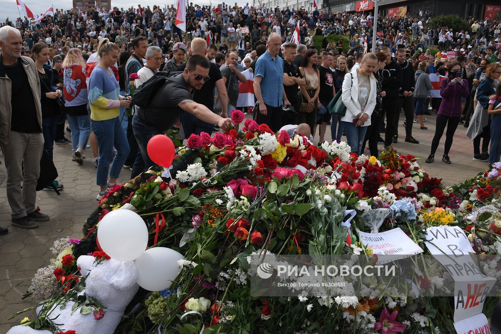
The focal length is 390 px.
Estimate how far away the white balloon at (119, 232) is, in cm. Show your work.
Opposite edges: (122, 209), (122, 261)
Actual span ≈ 29.7 cm
Span in pixels = 261 - 209 = 52 px
Depth = focal length × actual span / span in pixels = 390 × 29.7 / 52 = 222.8 cm
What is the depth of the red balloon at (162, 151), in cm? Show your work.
Opposite edges: (163, 134), (163, 168)
Actual span ≈ 22.9 cm
Span in pixels = 168 - 134 = 34 px
Depth = focal length × actual span / span in pixels = 390 × 22.9 / 34 = 262.7 cm
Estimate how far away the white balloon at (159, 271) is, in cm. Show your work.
Opposite edges: (137, 269), (180, 269)
Actual span ≈ 25.1 cm
Span in pixels = 180 - 137 = 43 px
Depth = focal length × actual span / span in pixels = 390 × 25.1 / 43 = 227.7 cm
